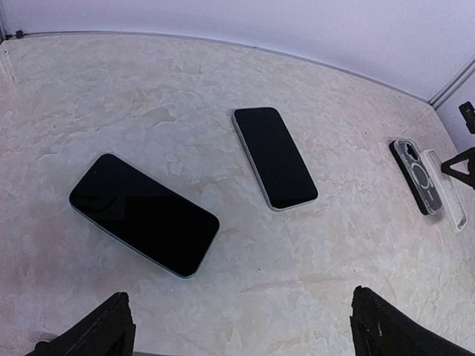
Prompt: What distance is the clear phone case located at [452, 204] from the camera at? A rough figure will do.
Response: Approximately 34 cm.

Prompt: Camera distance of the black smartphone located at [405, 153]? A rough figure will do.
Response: Approximately 42 cm.

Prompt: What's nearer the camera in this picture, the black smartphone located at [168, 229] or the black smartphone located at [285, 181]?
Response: The black smartphone located at [168, 229].

